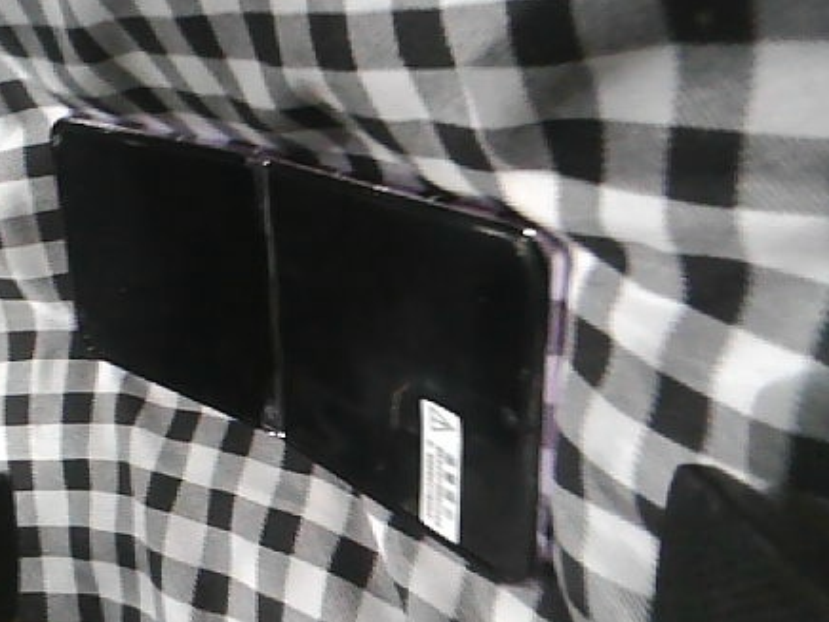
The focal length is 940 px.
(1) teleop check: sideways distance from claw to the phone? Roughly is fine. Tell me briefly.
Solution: Estimate: 5 mm to the right.
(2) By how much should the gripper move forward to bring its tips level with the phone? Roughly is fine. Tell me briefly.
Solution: About 77 mm, forward only.
